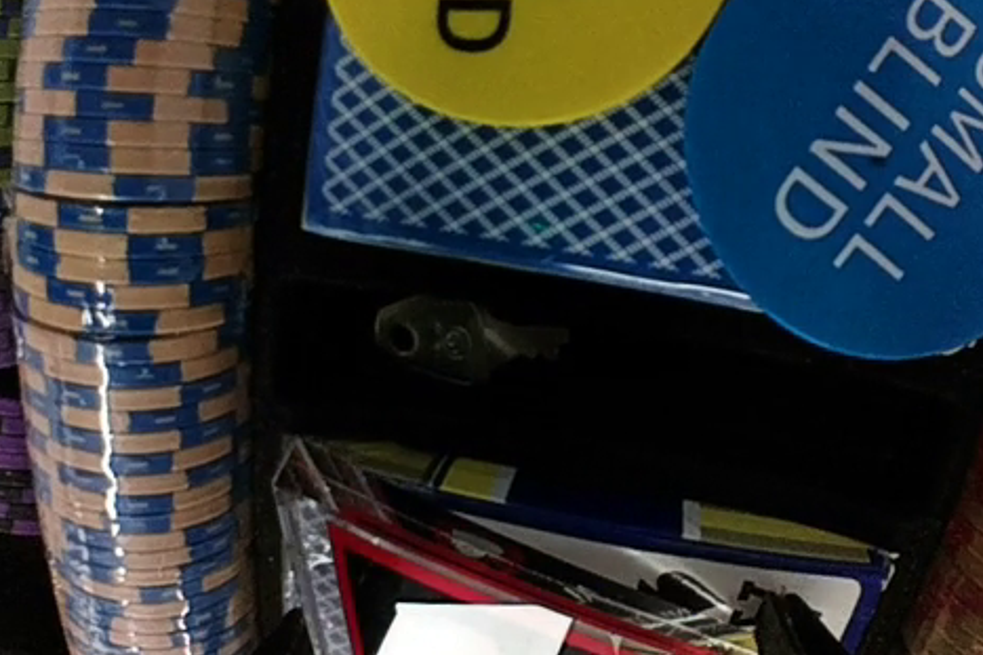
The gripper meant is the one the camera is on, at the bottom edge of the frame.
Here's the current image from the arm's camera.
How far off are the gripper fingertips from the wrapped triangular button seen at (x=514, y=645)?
0.8 cm
